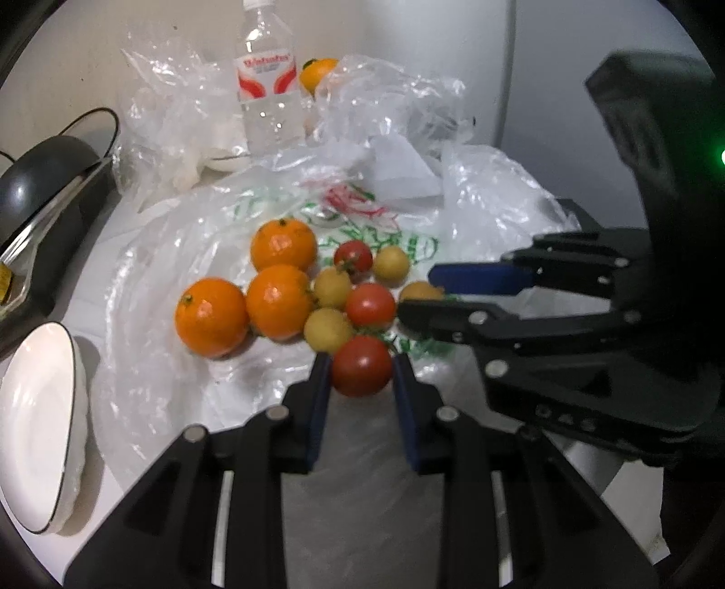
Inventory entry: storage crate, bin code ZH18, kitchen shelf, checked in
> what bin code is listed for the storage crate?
The bin code is ZH18.
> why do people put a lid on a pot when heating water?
The lid keeps heat in, so the water boils faster.
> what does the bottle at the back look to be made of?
It looks like clear plastic.
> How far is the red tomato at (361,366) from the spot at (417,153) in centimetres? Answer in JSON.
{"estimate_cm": 18.1}
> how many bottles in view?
Just one
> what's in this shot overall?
A gripper holds a small red tomato over a plastic bag with oranges and other small round fruit on it, with a white dish and a bottle nearby.
